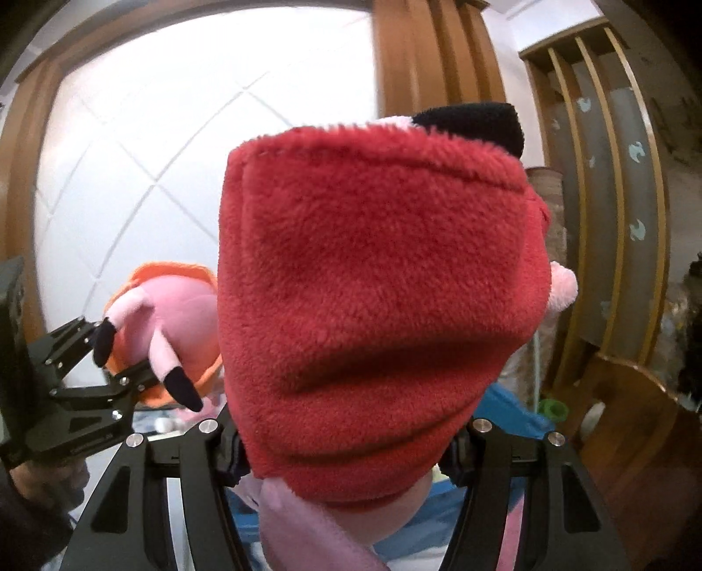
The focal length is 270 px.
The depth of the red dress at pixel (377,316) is 4.6 centimetres.
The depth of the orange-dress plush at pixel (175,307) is 15.1 centimetres.
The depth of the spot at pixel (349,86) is 70.2 centimetres.
